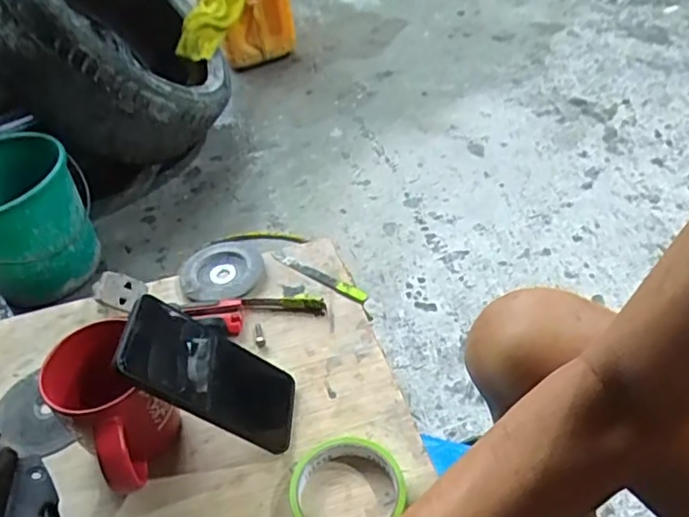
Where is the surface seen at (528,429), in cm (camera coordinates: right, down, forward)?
(11.3, 10.5, 35.9)

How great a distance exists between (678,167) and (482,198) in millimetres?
405

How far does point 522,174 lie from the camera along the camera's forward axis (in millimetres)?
1294

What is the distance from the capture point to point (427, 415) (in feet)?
3.030

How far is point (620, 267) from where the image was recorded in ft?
3.552

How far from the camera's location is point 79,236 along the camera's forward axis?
1.135 metres

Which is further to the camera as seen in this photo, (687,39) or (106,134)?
(687,39)

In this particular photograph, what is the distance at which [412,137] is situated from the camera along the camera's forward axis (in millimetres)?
1423

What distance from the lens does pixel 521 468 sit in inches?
13.59

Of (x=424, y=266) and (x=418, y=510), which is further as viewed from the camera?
(x=424, y=266)

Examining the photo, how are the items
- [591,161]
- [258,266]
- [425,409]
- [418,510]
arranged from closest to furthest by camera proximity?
1. [418,510]
2. [258,266]
3. [425,409]
4. [591,161]

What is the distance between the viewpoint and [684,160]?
126.6 cm

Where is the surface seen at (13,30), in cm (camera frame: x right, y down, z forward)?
(-62.6, -43.2, 108.8)

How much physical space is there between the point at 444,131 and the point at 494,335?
1044 mm

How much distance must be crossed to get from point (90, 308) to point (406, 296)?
0.616 meters

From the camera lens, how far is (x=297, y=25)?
5.896ft

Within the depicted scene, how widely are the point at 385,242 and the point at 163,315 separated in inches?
30.34

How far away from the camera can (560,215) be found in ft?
3.923

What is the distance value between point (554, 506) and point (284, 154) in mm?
1186

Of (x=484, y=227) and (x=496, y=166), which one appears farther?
(x=496, y=166)

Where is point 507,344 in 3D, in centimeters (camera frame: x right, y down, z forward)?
(12.7, 6.7, 45.9)

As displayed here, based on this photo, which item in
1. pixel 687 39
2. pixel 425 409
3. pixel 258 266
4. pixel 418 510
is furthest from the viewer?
pixel 687 39

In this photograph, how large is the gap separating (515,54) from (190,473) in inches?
58.07
